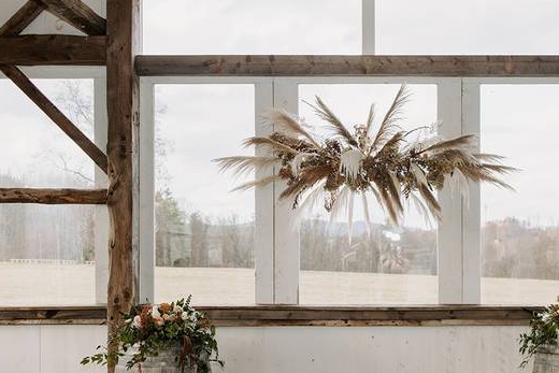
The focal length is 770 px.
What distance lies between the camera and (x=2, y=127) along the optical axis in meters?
6.12

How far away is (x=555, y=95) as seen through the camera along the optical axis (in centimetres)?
580

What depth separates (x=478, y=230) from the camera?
5.82m

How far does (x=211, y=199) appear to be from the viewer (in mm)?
6022

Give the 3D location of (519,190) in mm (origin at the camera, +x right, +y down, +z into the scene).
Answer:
(1860, 35, 5805)

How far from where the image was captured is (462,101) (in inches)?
229

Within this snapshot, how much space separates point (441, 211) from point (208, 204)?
1803 mm

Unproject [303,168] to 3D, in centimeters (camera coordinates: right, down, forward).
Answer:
(18, -13, 562)

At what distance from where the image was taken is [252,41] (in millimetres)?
6005

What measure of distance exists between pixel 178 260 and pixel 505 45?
9.97ft

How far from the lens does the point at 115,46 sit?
578cm

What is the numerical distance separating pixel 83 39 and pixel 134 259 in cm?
168

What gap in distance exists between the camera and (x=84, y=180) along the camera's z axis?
6.07 m

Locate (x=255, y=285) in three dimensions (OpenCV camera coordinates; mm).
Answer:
(-180, 757, 5947)

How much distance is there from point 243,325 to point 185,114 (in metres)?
1.68

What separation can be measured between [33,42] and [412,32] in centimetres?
286

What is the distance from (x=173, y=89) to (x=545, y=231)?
310 cm

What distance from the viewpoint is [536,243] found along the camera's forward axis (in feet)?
19.0
